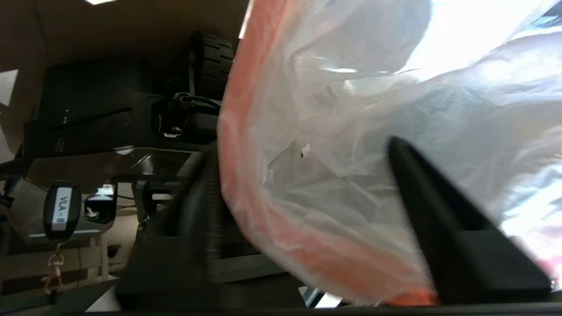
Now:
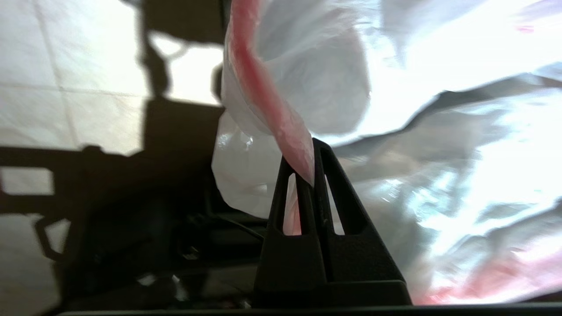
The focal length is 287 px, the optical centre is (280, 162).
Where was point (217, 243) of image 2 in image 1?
[201, 127]
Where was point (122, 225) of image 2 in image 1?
[89, 88]
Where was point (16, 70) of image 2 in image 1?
out of view
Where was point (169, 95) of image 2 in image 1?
out of view
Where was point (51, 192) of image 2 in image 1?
out of view
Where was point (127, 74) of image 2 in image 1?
out of view
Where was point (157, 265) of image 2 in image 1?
[137, 138]
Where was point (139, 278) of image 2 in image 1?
[116, 147]
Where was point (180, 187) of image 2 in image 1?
[157, 58]
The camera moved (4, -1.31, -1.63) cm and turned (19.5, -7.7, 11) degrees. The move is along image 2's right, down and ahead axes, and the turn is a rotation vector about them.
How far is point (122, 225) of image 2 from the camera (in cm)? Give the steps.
Same point in image 1: (89, 88)
Lens distortion: small
Corrected for the turn = (89, 88) rotated by (-19.5, 7.7, -11) degrees = (141, 220)
Shift in x = 141 - 122 = 19 px
Pixels from centre = 141 - 280 = -139 px
Depth = (focal length · move right - pixels from centre · move ahead) / shift = (287 · 4 - (-139) · (-1.63)) / 19 = (1148 - 226.57) / 19 = 921.43 / 19 = 48.5 cm
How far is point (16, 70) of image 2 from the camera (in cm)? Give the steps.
Same point in image 1: out of view, so can't triangulate
Depth ≈ 38.3 cm
